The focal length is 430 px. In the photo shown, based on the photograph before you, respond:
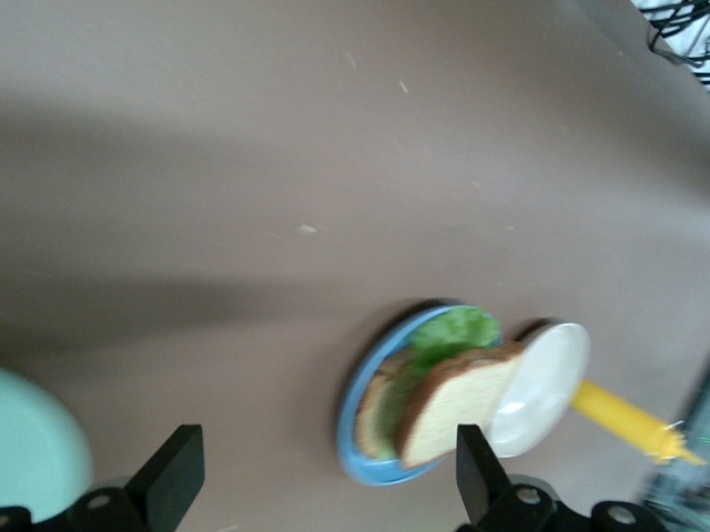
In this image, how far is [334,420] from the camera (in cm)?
38.7

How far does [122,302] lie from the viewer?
0.241m

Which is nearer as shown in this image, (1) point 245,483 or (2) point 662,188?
(1) point 245,483

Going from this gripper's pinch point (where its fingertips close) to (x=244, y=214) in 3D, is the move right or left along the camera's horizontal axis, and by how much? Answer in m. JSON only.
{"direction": "left", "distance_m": 0.060}

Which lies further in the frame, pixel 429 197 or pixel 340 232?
pixel 429 197

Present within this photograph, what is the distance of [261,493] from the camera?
366 millimetres

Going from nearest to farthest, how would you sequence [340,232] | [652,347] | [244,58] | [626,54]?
[244,58] < [340,232] < [626,54] < [652,347]

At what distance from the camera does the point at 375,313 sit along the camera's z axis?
0.369 meters

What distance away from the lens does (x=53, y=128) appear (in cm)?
19.4

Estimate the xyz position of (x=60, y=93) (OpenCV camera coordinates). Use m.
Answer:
(-0.134, -0.080, 0.191)

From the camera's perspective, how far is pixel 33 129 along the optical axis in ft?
0.623

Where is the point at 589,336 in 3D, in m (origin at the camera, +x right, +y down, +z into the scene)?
(0.382, 0.108, 0.706)

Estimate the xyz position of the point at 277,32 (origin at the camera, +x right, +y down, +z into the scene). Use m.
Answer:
(-0.045, -0.132, 0.237)

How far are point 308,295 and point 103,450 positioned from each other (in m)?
0.163

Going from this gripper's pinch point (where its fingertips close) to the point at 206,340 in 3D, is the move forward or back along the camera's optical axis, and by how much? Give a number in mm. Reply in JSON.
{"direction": "forward", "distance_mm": 118}

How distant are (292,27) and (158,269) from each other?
0.518 feet

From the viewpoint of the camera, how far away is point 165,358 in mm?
269

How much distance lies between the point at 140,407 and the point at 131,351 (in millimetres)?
42

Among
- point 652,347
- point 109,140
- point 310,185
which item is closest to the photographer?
point 109,140

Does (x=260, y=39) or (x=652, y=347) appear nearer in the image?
(x=260, y=39)

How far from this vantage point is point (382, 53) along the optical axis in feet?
0.923

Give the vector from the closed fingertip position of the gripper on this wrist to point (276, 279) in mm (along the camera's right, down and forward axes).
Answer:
(-46, -56, 133)

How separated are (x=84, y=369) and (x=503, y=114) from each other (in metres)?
0.366

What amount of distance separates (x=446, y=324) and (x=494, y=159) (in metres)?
0.157

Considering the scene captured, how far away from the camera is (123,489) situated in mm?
112

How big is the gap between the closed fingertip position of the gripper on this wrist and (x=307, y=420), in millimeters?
216

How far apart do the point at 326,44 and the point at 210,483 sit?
323 millimetres
